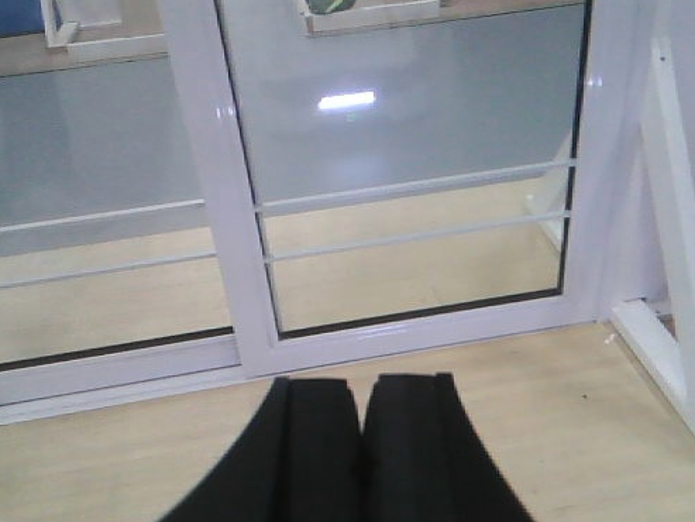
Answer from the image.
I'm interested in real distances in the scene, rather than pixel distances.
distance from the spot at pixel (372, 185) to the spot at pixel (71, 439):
0.7 metres.
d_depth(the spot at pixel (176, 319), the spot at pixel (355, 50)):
0.3 metres.
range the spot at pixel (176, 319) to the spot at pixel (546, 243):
0.7 metres.
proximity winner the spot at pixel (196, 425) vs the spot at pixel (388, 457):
The spot at pixel (388, 457).
